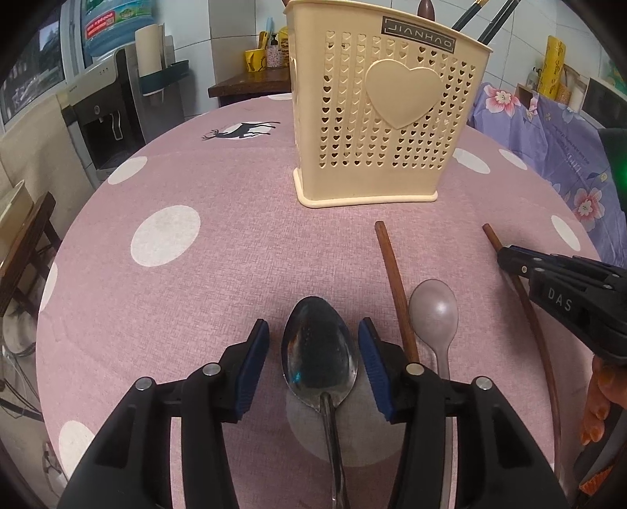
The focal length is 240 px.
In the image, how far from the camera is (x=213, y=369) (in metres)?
0.073

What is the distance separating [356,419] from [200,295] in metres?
0.117

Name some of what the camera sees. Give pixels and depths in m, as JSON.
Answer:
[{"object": "cream utensil holder", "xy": [376, 118], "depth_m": 0.134}, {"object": "plastic spoon", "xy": [433, 309], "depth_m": 0.123}, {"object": "metal spoon", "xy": [319, 352], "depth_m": 0.105}]

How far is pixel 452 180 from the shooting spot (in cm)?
23.1

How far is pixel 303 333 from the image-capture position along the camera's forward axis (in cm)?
10.8

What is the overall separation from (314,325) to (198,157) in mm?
255

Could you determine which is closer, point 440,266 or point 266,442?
point 266,442

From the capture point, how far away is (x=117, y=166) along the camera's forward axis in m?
0.605

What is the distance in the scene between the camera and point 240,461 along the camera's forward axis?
0.084m

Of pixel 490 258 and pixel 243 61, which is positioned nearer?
pixel 490 258

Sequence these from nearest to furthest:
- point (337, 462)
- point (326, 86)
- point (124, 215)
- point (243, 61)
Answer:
1. point (337, 462)
2. point (326, 86)
3. point (124, 215)
4. point (243, 61)

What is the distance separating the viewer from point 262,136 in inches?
10.96

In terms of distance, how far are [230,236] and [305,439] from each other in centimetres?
14.2

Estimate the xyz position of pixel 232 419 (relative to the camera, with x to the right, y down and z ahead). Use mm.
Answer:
(-26, 51, 62)

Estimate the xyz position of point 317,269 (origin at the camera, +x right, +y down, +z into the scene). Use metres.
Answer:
(0.002, 0.004, 0.155)

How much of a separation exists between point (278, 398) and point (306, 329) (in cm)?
4.0

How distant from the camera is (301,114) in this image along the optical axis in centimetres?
13.1

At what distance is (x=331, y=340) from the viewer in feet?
0.352
